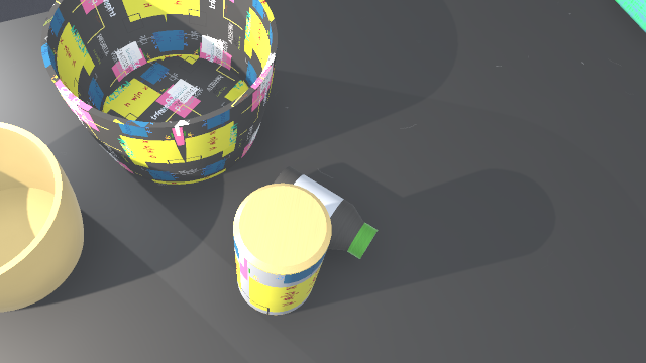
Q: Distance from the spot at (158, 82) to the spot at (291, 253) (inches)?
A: 11.1
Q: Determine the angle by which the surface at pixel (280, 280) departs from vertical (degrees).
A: 0
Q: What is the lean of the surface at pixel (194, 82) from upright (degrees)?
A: 90
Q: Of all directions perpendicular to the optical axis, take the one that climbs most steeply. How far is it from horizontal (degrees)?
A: 28
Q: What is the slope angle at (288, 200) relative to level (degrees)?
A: 0
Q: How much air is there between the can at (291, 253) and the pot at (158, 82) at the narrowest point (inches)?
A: 2.7
